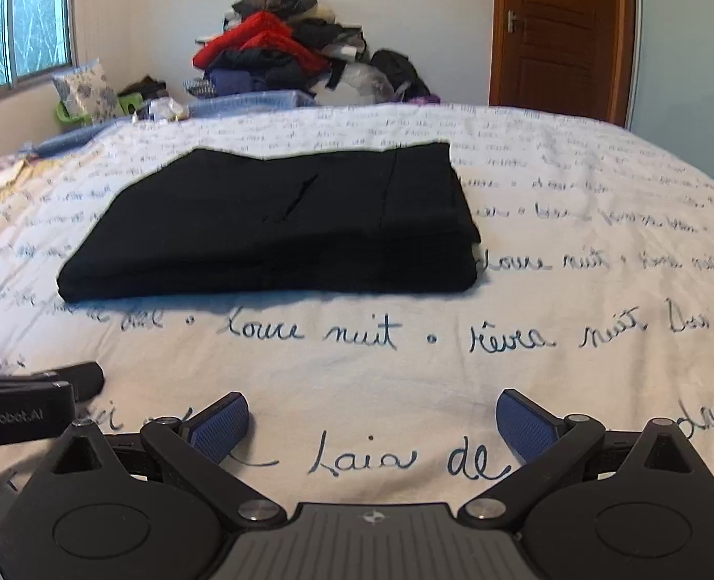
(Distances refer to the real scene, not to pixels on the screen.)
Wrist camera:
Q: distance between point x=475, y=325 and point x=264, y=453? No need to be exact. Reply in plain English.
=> 112 millimeters
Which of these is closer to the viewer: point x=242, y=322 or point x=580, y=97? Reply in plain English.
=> I'd say point x=242, y=322.
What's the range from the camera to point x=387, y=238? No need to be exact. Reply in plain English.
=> 198 millimeters.
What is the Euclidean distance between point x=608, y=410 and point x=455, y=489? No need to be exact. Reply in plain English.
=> I get 74 millimeters.
